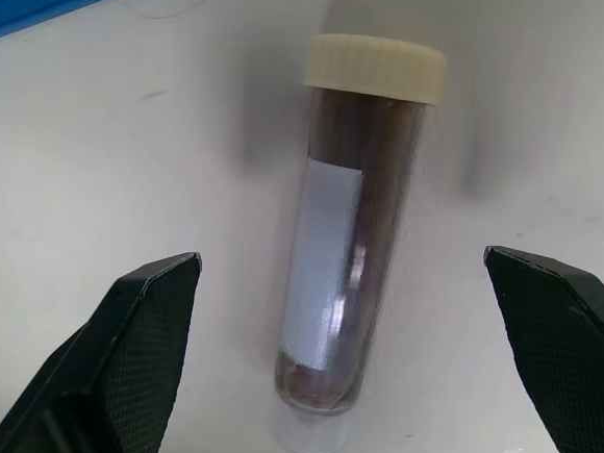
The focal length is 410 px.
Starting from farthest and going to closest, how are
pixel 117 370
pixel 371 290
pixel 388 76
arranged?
1. pixel 371 290
2. pixel 388 76
3. pixel 117 370

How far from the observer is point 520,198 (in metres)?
0.113

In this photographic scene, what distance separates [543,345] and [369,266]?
0.044 metres

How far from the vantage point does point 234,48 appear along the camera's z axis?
0.386 feet

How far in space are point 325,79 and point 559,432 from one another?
83 millimetres

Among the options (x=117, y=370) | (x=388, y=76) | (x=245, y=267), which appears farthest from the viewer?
(x=245, y=267)

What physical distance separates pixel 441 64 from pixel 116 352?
0.090 m

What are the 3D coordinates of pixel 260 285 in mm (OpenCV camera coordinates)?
(-14, 20, 138)

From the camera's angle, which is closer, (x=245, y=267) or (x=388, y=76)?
(x=388, y=76)

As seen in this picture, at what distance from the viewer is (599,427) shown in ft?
0.203

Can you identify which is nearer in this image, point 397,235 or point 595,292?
point 595,292

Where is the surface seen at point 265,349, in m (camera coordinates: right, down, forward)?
(-0.013, 0.042, 0.142)

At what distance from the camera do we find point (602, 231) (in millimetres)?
113

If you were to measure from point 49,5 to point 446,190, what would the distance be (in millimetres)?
127

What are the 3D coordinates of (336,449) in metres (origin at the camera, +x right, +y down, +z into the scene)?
(0.012, 0.076, 0.140)

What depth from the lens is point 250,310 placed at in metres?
0.141

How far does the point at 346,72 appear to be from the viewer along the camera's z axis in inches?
3.55

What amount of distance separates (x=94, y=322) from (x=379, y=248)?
0.227 feet

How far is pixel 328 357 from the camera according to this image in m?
0.116

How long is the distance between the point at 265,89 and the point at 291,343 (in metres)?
0.074

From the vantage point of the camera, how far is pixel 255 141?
0.125 metres

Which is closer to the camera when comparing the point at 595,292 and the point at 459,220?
the point at 595,292

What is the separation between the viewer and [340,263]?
10.6cm
